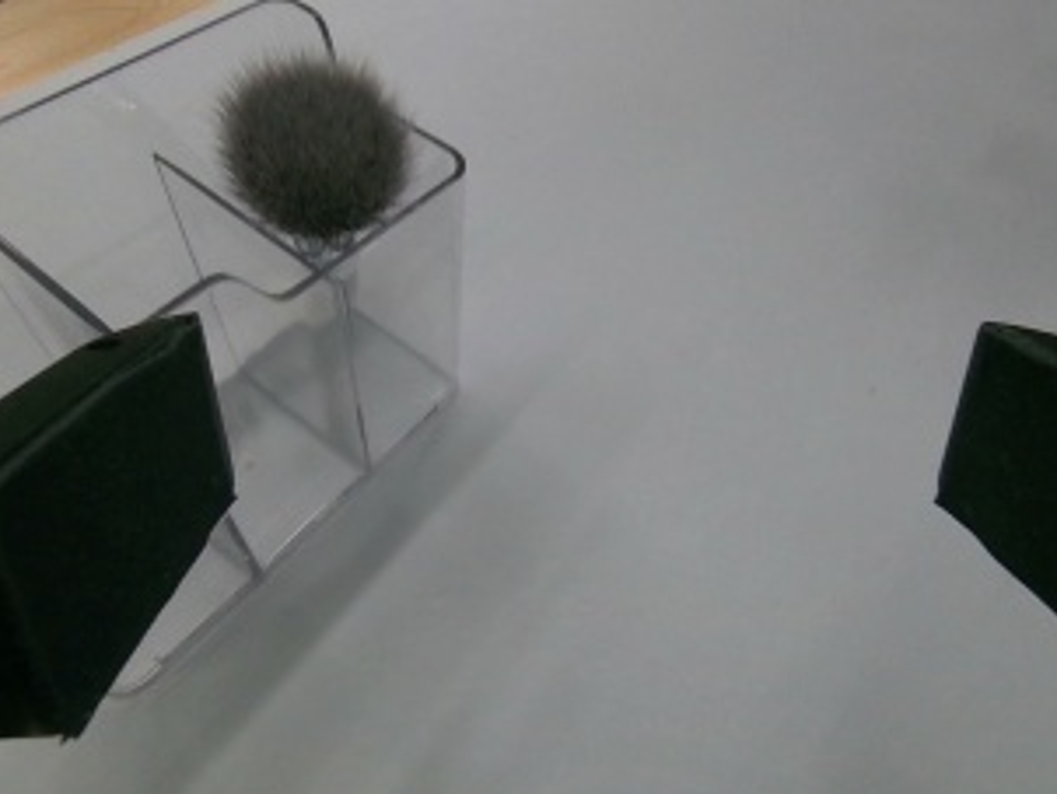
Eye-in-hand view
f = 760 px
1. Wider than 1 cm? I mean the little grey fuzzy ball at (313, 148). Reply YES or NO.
YES
